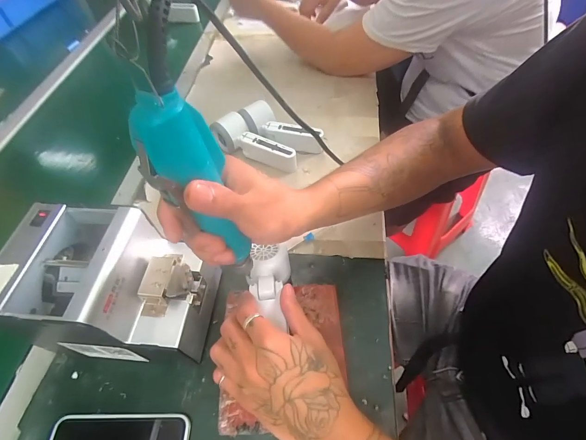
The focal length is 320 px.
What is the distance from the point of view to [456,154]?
364 mm

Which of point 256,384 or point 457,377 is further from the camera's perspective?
point 457,377

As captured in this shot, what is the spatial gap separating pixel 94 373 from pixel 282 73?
60.8 cm

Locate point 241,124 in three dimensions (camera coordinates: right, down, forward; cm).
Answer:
(-9.1, -17.0, 56.4)

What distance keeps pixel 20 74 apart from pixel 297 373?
1.24m

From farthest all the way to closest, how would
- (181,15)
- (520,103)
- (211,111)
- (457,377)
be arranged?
1. (181,15)
2. (211,111)
3. (457,377)
4. (520,103)

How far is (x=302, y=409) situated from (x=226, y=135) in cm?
42.3

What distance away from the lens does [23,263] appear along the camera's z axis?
303 millimetres

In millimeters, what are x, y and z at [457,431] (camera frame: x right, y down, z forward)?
(235, 302, 453)

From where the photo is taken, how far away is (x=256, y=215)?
244 mm

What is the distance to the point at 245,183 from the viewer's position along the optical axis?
25.7 cm

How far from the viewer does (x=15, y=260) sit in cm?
30.4

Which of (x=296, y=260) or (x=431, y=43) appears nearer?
(x=296, y=260)

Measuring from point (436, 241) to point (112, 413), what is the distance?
105.2cm

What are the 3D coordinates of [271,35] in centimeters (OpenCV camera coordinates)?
(-5.7, -47.6, 82.0)

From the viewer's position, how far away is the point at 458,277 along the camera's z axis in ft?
1.81

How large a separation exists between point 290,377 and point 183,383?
168 millimetres

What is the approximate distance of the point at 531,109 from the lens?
0.31 m

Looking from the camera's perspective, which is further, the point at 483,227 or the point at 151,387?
the point at 483,227

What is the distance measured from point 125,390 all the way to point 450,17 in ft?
2.39

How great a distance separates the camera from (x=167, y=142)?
0.620 ft

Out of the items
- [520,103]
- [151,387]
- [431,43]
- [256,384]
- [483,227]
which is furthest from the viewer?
[483,227]

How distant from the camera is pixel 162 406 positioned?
35.7 cm
